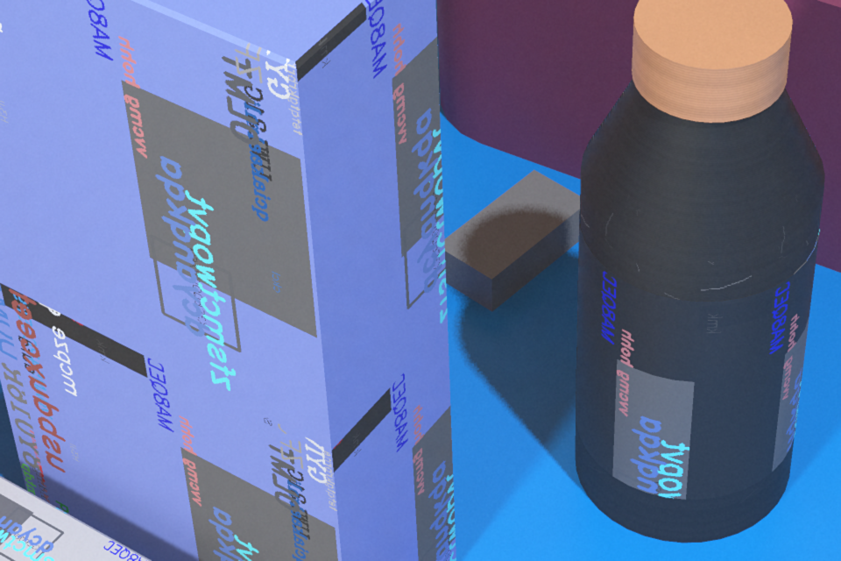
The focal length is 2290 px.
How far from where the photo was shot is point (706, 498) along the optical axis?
0.497 meters

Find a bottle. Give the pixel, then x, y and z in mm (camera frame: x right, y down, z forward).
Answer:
(696, 274), at (54, -1, 450)

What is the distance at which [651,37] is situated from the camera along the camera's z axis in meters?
0.433

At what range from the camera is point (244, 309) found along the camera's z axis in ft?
1.367

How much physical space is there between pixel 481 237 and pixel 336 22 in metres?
0.196

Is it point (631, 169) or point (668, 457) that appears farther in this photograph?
point (668, 457)

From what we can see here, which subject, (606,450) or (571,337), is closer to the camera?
(606,450)

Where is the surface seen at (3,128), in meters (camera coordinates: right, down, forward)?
(-0.078, -0.028, 0.427)

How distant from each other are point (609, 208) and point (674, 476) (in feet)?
0.233

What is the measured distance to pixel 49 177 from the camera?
0.428 m

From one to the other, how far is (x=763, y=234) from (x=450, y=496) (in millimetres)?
91

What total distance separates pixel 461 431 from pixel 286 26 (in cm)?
18.1

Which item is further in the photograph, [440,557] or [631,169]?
[440,557]

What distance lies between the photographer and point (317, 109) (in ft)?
1.231

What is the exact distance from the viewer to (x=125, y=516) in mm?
495

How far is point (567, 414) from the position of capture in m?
0.536

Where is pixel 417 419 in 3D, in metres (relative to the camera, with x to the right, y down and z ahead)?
(-0.001, 0.028, 0.456)

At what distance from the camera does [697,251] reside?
17.54 inches
